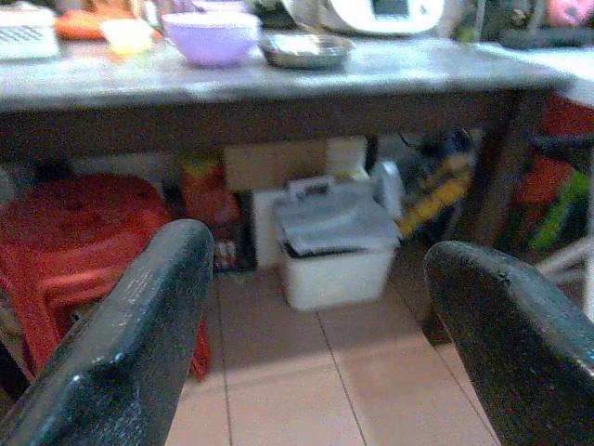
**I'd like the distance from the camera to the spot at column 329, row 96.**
52.3 cm

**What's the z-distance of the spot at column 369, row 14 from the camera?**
84.3 cm

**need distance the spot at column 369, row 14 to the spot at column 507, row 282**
91.3 cm

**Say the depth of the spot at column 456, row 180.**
100.4 cm

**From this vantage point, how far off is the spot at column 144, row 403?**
6.2 cm

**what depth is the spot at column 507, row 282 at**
7.3 cm

